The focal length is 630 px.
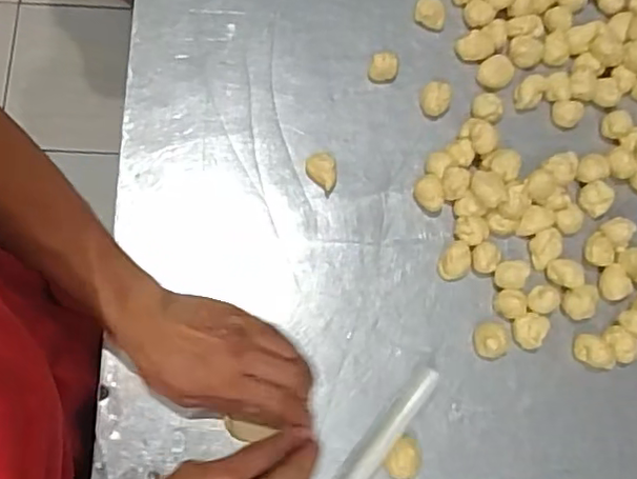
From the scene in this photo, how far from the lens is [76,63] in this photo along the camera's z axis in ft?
5.287

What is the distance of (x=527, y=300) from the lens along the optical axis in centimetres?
59.2

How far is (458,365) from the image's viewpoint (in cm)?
58.4

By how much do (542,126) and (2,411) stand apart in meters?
0.566

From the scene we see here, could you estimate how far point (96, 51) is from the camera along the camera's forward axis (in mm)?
1608

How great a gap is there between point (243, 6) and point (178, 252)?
0.268 meters

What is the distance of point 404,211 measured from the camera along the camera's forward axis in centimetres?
61.9

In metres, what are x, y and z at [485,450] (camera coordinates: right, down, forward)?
(0.148, 0.189, 0.568)

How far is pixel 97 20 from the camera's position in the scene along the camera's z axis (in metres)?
1.614

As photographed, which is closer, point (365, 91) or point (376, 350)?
point (376, 350)

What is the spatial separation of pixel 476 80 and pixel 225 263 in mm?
317

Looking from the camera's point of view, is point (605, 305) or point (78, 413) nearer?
point (78, 413)

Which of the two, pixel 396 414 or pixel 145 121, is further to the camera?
pixel 145 121

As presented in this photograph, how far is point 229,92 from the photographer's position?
0.635 metres

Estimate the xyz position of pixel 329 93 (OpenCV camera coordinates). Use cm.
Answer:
(1.0, -14.8, 64.7)

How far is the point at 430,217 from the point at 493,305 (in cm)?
10.3

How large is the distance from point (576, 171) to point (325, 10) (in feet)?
0.997

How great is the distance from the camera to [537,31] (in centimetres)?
67.7

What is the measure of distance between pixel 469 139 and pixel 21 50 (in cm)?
141.5

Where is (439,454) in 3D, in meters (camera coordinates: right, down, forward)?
(0.108, 0.192, 0.563)

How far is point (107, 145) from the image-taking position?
152.8 cm
